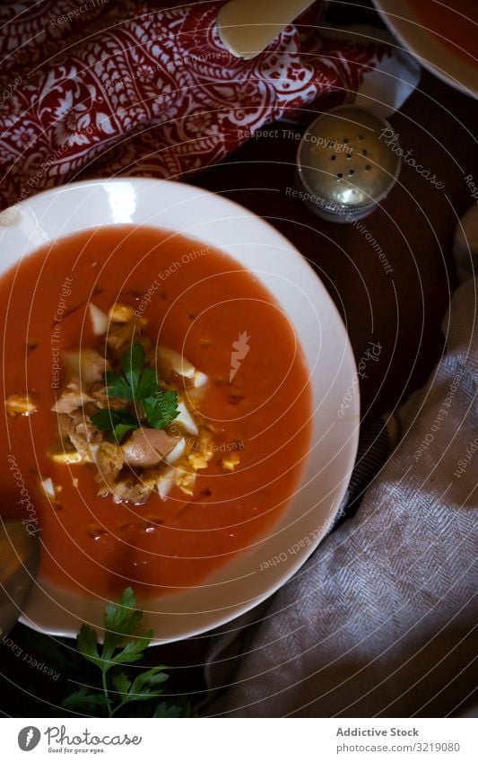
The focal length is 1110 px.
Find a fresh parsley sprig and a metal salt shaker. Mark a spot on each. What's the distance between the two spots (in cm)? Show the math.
Fresh parsley sprig: pixel (116, 658), depth ≈ 50.0 cm
Metal salt shaker: pixel (346, 163), depth ≈ 52.4 cm
Offset across the image ≈ 25.2 cm
Depth offset = 52.4 - 50.0 = 2.4 cm
Total distance = sqrt(offset across the image^2 + depth offset^2) = sqrt(25.2^2 + 2.4^2) = 25.3 cm
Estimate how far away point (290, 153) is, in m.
0.551
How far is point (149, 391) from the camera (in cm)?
50.8
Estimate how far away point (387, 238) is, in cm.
54.9
